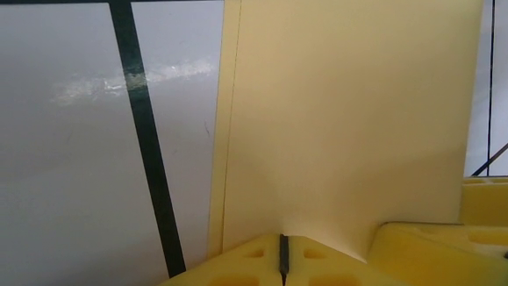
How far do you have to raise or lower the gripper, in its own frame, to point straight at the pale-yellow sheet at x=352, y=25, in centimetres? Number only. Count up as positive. 5.3
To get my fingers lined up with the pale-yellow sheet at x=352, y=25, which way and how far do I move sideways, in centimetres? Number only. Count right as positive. 2.0
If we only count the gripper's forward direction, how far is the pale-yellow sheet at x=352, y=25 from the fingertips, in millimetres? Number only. 37
